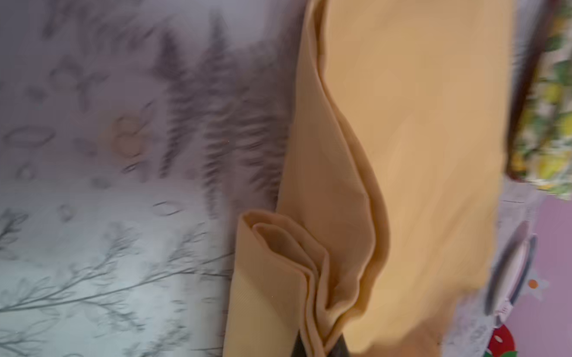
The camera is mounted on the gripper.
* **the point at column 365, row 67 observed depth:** 5.8 inches.
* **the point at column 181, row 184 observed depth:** 4.9 inches.
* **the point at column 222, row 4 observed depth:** 4.4 inches.
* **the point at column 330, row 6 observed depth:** 5.1 inches.
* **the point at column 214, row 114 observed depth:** 4.8 inches.
